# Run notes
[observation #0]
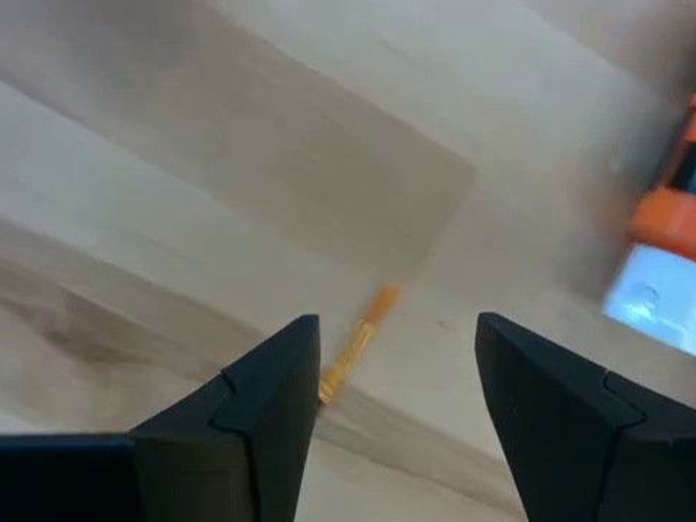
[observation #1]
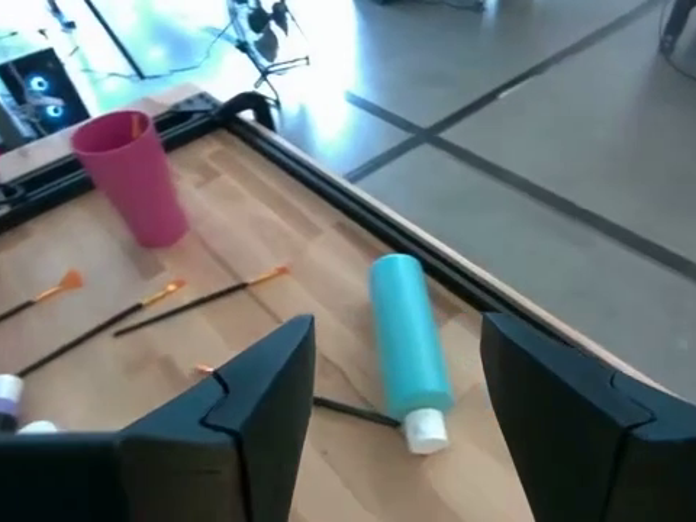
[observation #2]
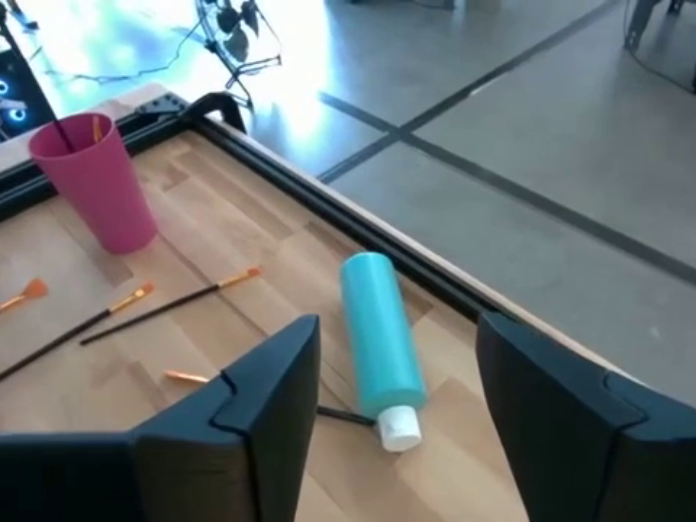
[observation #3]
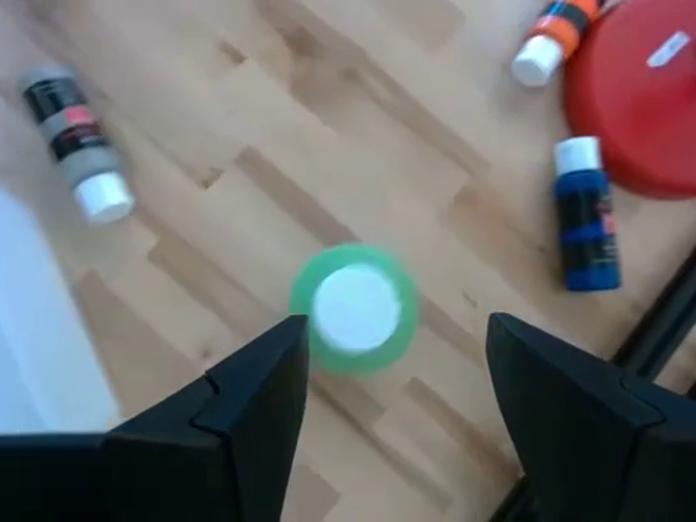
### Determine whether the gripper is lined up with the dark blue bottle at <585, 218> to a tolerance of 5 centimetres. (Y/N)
N

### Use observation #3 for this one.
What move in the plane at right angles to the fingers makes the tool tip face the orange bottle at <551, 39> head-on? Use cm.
right: 11.2; up: 8.1

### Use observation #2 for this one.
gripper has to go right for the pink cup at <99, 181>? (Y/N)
N

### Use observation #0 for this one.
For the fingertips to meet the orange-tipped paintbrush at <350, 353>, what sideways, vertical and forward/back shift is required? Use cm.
left: 1.5; down: 2.2; forward: 2.8

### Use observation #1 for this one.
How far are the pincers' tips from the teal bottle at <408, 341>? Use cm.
24.9

